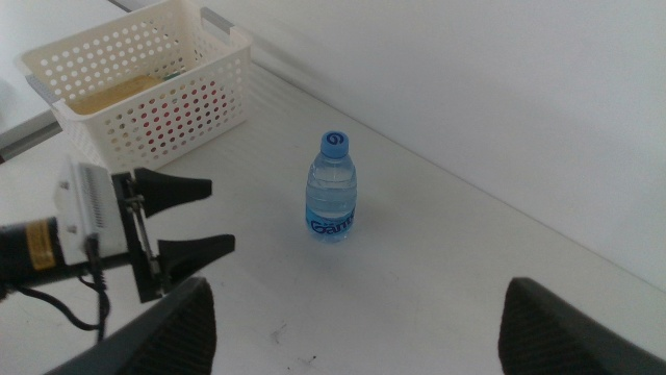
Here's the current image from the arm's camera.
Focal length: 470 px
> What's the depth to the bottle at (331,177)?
0.543 m
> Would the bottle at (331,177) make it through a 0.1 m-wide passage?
yes
